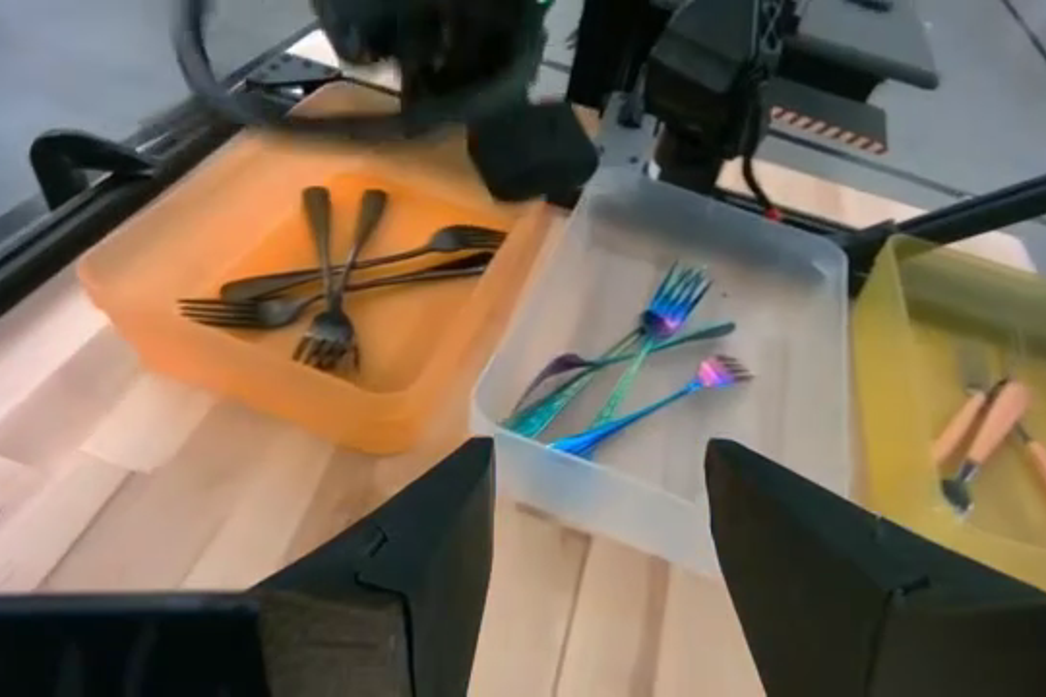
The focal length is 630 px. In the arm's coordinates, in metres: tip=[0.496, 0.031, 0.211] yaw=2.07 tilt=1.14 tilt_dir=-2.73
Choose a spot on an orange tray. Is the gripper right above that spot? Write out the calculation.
Orange tray: pixel (175, 291)
Spot straight below the gripper: below the image
Gap right in the image ~ -0.201 m
Gap up in the image ~ 0.223 m
Image right, in the arm's axes = (cos(yaw), sin(yaw)) = (cos(2.07), sin(2.07)) = (-0.479, 0.878)
Image up, in the arm's axes = (-sin(yaw), cos(yaw)) = (-0.878, -0.479)
Move = gap right * image right + gap up * image up = -0.201 * (-0.479, 0.878) + 0.223 * (-0.878, -0.479) = (-0.100, -0.283) m
New position = tip + move = (0.496, 0.031) + (-0.100, -0.283) = (0.396, -0.252) m
Distance to move = sqrt((-0.100)**2 + (-0.283)**2) = 0.300 m
Lined up (within 0.02 m)? 0.300 >= 0.02, so no
